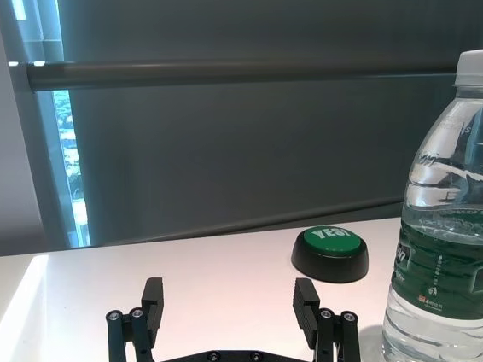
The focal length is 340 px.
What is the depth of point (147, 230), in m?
0.968
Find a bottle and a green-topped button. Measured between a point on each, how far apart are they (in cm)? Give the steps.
Bottle: pixel (434, 325), depth ~ 21.7 cm
Green-topped button: pixel (328, 253), depth ~ 36.3 cm
Offset across the image ~ 3.0 cm
Depth offset = 36.3 - 21.7 = 14.6 cm
Total distance = sqrt(offset across the image**2 + depth offset**2) = sqrt(3.0**2 + 14.6**2) = 14.9 cm
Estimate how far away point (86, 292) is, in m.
0.365
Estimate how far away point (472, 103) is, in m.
0.186
